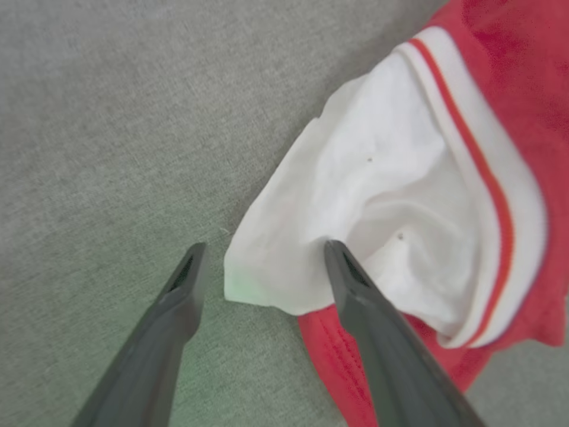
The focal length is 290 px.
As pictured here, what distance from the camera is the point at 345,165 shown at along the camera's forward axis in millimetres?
124

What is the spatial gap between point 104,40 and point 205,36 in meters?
0.052

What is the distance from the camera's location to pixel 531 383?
0.173 metres

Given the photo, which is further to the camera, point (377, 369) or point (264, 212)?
point (264, 212)

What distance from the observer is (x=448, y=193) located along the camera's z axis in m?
0.130

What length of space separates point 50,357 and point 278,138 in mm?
152

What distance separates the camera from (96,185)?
5.40 inches

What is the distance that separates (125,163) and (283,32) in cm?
11.1

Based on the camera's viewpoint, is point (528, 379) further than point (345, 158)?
Yes

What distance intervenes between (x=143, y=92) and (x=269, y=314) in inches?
5.08

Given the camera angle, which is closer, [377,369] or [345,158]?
[377,369]

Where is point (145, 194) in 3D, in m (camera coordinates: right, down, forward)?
(-0.069, -0.009, 0.140)

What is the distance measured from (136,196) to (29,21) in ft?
0.351

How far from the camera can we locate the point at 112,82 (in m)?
0.141

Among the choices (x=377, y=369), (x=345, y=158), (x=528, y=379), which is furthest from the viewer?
(x=528, y=379)

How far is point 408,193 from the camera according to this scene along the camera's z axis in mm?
130

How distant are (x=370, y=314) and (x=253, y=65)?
5.44 inches

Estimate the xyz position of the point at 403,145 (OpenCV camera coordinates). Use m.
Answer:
(0.052, -0.030, 0.129)

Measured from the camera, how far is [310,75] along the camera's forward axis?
0.522ft

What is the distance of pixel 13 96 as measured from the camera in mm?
132

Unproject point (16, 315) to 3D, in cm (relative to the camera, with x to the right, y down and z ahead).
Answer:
(-12.6, 4.8, 12.7)

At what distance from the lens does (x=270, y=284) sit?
12.6cm

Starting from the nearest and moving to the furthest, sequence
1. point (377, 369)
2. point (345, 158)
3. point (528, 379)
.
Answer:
point (377, 369), point (345, 158), point (528, 379)
